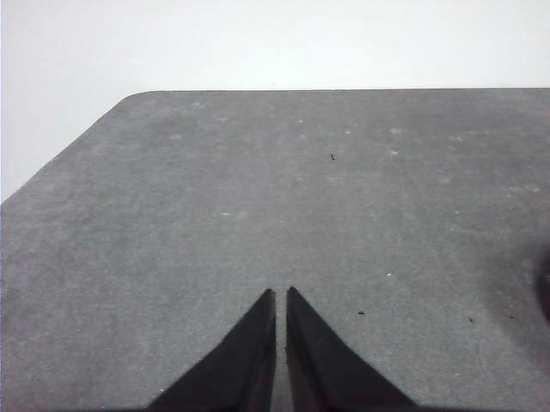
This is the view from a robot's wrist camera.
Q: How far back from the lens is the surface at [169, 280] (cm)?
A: about 30.0 centimetres
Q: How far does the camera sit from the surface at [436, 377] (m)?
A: about 0.228 metres
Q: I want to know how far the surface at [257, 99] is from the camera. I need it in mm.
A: about 664 millimetres
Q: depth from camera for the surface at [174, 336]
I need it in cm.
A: about 25.6 centimetres
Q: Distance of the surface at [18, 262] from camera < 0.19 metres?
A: no
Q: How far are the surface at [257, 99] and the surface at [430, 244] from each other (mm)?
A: about 429 millimetres
